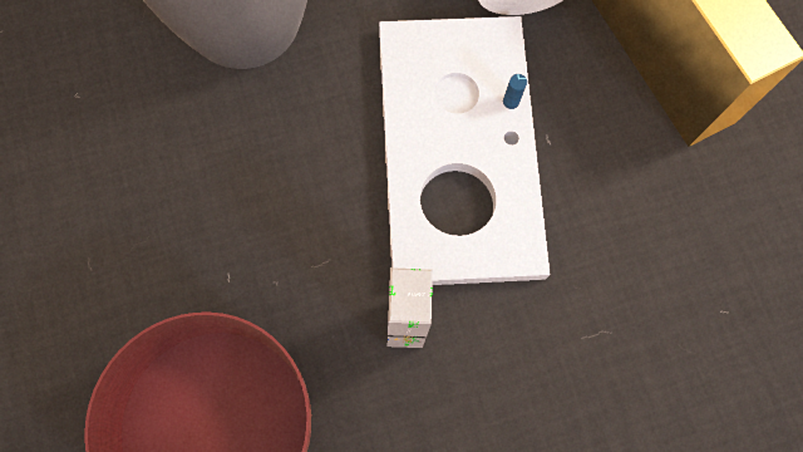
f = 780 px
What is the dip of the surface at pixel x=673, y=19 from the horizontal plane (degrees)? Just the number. 90
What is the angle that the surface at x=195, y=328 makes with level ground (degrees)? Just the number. 85
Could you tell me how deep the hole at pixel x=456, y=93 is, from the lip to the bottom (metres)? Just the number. 0.004
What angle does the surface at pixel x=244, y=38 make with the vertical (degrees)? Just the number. 10
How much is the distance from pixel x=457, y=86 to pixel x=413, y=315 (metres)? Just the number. 0.143
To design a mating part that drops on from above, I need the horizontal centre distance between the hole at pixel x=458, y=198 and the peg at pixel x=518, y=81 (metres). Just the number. 0.057
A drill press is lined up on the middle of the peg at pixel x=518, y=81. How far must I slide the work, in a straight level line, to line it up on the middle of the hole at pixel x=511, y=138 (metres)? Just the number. 0.019
